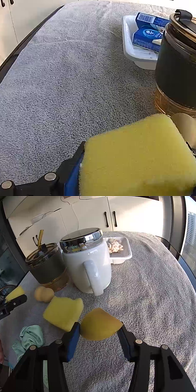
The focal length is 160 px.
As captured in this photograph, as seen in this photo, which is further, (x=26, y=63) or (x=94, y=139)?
(x=26, y=63)

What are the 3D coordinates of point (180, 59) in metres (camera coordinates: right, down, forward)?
(0.067, -0.032, 0.117)

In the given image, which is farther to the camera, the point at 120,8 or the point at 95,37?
the point at 120,8

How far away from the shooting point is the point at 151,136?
8.8 cm

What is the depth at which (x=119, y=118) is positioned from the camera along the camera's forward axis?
0.19 meters

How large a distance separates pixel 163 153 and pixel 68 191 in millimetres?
54

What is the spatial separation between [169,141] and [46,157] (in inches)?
5.09

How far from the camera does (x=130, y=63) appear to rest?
25.9 cm

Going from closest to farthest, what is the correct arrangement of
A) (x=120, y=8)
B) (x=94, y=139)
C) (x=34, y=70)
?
1. (x=94, y=139)
2. (x=34, y=70)
3. (x=120, y=8)

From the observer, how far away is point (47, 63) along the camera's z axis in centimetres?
26.8

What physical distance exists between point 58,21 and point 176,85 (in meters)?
0.39

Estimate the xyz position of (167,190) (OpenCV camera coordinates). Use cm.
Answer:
(3.3, 4.7, 6.5)

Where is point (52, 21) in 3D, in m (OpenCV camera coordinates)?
(-0.137, -0.212, 0.407)

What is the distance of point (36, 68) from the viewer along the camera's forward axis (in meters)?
0.26

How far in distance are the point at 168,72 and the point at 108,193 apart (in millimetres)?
116

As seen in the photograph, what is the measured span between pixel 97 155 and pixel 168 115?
116 millimetres

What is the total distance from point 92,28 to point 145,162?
1.133 feet

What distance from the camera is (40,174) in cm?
14.5

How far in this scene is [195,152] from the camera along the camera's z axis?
14.8 cm

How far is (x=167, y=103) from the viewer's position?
16.0 centimetres

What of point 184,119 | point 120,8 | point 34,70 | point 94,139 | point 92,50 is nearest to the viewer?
point 94,139

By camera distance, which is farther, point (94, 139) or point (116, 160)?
point (94, 139)

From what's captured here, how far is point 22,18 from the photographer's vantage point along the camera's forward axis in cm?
69.7
